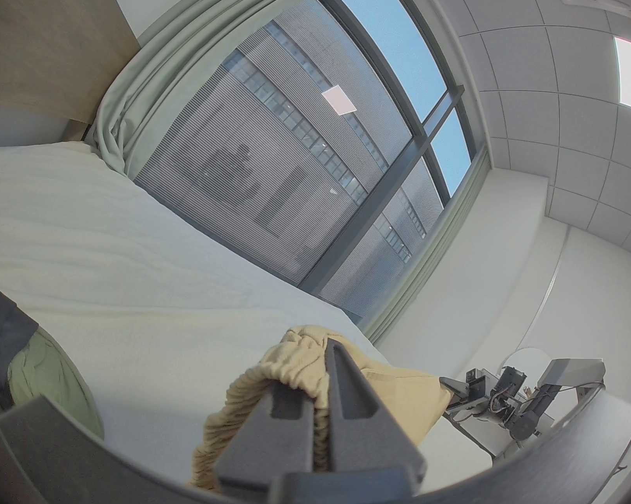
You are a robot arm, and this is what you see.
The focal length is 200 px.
In the real scene, the spot at pixel (469,337) and the spot at pixel (190,111) are separated by 2.728 meters, point to point.
Measured from the camera, the spot at pixel (174,375) is 0.253 meters away.
Compared with the spot at pixel (247,126), the spot at pixel (437,186) is farther from the lens by 0.841 meters.
Judging by eye, the spot at pixel (190,111) is 0.755 meters from the camera.
